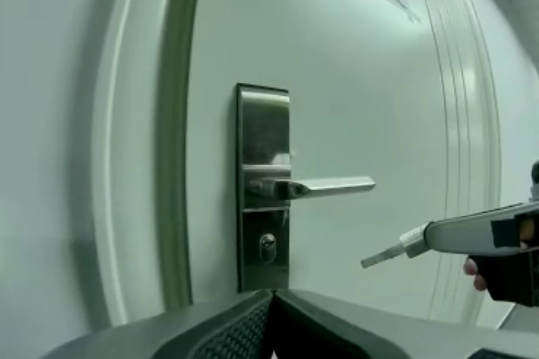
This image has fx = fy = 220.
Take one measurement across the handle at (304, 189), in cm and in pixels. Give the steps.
True size ≈ 15.1 cm
Edge pixels: (249, 190), (373, 188)
Size in the image = √((373 − 249)² + (190 − 188)²) = 124 px
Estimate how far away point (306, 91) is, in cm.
29.3
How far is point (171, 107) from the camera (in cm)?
24.2
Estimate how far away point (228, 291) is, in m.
0.262
